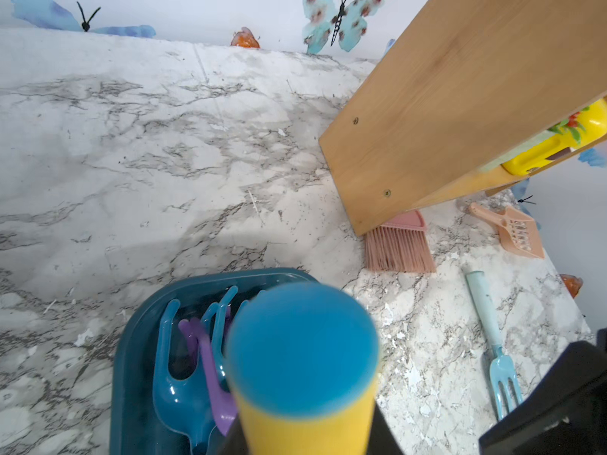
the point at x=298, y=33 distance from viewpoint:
0.431 m
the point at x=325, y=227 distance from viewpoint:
0.338 m
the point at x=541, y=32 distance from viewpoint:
0.182 m
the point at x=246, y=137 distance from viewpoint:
0.337 m
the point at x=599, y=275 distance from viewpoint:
0.516 m
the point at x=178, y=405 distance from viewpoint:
0.194 m
